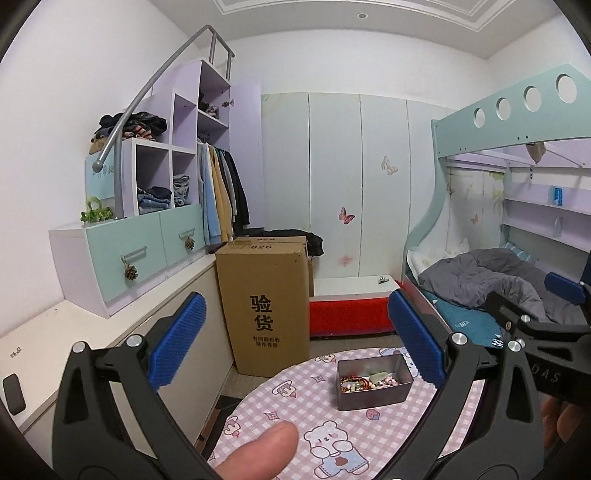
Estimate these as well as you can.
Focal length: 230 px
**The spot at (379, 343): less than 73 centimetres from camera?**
No

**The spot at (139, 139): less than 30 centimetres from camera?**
No

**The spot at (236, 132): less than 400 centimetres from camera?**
Yes

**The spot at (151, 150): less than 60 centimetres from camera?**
No

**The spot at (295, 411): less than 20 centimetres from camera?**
No

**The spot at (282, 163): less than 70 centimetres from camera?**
No

